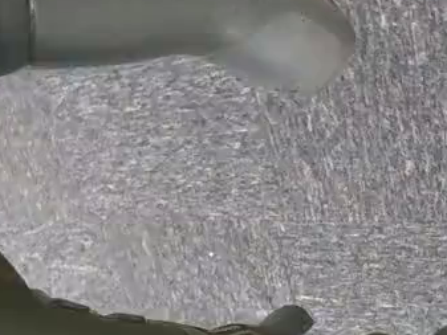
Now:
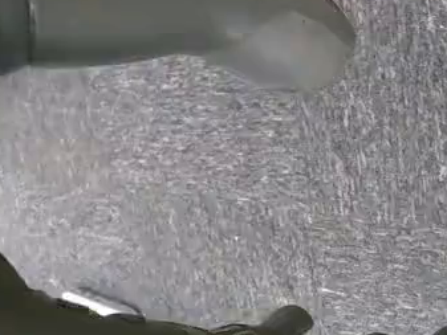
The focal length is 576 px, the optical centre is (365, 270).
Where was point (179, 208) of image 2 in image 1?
[152, 230]
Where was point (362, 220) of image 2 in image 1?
[334, 223]
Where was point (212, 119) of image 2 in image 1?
[178, 137]
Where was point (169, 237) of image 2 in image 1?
[143, 260]
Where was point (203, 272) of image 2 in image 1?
[181, 292]
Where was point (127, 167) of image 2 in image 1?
[97, 194]
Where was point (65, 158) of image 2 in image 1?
[33, 191]
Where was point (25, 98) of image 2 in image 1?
out of view
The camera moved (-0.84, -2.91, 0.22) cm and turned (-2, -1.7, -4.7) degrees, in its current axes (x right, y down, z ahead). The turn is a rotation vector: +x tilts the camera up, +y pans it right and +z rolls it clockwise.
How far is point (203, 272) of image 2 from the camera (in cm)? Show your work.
Same point in image 1: (181, 292)
Lens distortion: small
Corrected for the turn = (181, 292) rotated by (2, 1.7, 4.7) degrees = (199, 257)
Shift in y = 257 - 272 = -15 px
Pixels from centre = 257 - 270 = -13 px
Depth = (focal length × move down - pixels from centre × move ahead) / shift = (576 × (-2.91) - (-13) × 0.22) / (-15) = (-1676.16 - (-2.86)) / (-15) = -1673.3 / (-15) = 111.6 cm
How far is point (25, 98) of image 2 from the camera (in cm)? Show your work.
Same point in image 1: out of view, so can't triangulate
Estimated depth ≈ 133.0 cm
